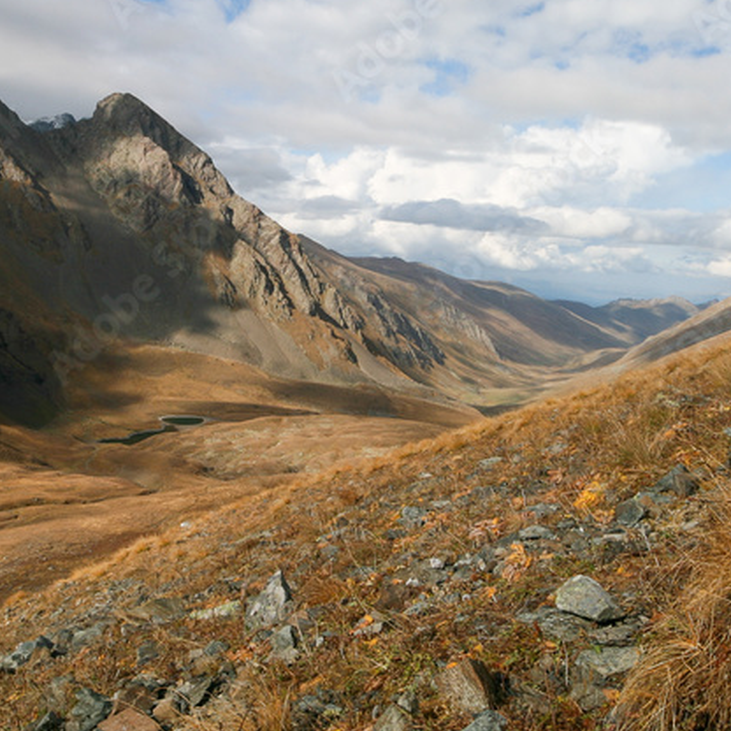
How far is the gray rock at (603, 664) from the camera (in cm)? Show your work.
Edges: (574, 661), (638, 660)
True size ~ 37.9 cm
Size in the image = sqrt((638 - 574)**2 + (661 - 660)**2) = 64 px
Focal length ~ 710 px
Depth = focal length * true size / size in the image = 710 * 37.9 / 64 = 420.5 cm
